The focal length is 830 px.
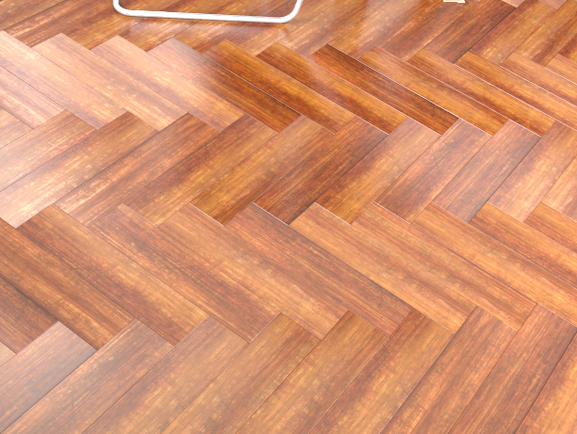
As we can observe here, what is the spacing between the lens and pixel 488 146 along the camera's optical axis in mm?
2845

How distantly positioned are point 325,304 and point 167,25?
1316 mm

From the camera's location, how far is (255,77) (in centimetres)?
291

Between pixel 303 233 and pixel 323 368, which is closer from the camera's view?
pixel 323 368

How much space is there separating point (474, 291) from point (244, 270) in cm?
66

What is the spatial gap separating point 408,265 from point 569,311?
1.58 ft

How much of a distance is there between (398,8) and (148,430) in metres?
2.09

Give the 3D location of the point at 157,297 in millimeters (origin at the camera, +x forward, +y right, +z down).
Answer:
(2207, -345, 214)

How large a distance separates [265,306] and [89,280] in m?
0.47

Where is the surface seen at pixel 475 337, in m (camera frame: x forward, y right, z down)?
(2.27, 0.51, 0.33)

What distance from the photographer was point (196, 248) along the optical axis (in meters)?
2.34

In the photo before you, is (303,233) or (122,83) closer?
(303,233)

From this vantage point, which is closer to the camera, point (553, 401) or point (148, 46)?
point (553, 401)

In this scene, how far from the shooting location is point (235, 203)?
248 centimetres

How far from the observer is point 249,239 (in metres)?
2.39

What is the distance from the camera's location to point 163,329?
2.14 meters

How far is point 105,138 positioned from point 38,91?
300 millimetres

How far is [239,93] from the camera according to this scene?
9.30 ft

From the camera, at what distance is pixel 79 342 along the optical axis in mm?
2080

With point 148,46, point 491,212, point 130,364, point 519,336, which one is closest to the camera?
point 130,364

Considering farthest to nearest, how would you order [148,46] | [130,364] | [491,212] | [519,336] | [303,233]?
[148,46] → [491,212] → [303,233] → [519,336] → [130,364]

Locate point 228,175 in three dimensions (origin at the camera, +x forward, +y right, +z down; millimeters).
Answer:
(2558, -182, -126)

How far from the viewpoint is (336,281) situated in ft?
7.66
